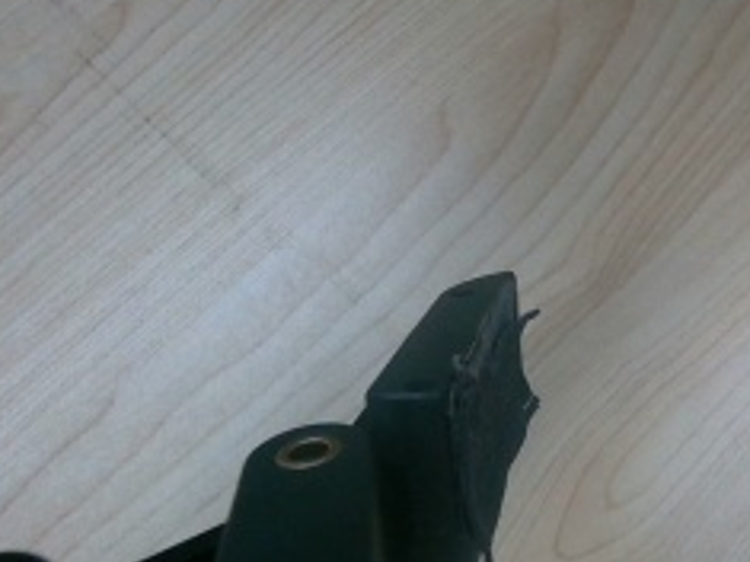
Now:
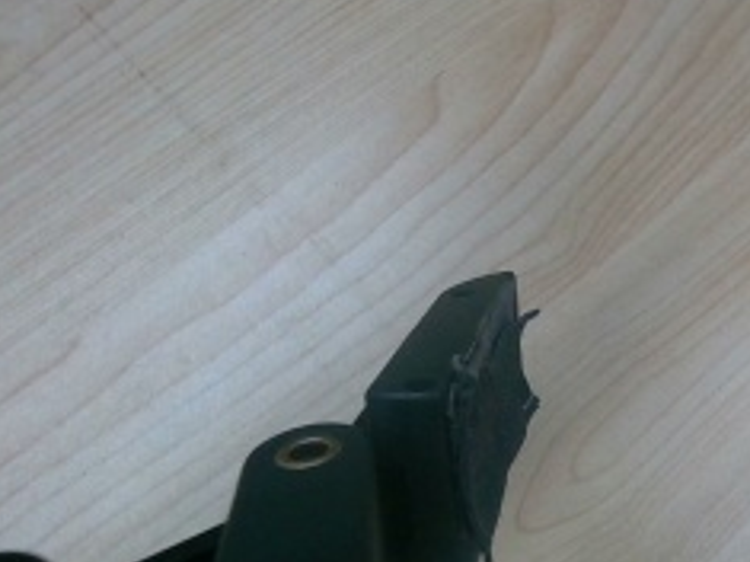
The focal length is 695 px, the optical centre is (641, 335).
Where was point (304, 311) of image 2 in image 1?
[332, 353]
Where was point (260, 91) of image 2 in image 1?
[267, 128]
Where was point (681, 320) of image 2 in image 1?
[706, 339]
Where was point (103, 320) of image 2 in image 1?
[136, 375]
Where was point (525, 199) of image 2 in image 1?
[542, 224]
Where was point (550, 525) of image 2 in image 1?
[588, 551]
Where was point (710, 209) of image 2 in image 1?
[729, 222]
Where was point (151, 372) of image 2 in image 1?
[188, 423]
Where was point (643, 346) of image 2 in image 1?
[669, 368]
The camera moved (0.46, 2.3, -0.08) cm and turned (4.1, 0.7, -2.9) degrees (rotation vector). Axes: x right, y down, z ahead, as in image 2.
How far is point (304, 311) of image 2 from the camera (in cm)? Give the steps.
Match in image 1: (332, 353)
Lens distortion: small
Without the rotation = (332, 353) rotated by (-4.1, -0.7, 2.9) degrees = (319, 387)
Parallax in y = 387 - 311 = 76 px
Pixels from centre = 387 - 335 = 52 px
Depth = (focal length × move down - pixels from centre × move ahead) / parallax = (695 × 2.3 - 52 × (-0.08)) / 76 = (1598.5 - (-4.16)) / 76 = 1602.66 / 76 = 21.1 cm
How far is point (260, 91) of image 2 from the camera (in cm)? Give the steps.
Match in image 1: (267, 128)
Lens distortion: small
Without the rotation = (267, 128) rotated by (-4.1, -0.7, 2.9) degrees = (273, 161)
Parallax in y = 161 - 91 = 70 px
Pixels from centre = 161 - 335 = -174 px
Depth = (focal length × move down - pixels from centre × move ahead) / parallax = (695 × 2.3 - (-174) × (-0.08)) / 70 = (1598.5 - 13.92) / 70 = 1584.58 / 70 = 22.6 cm
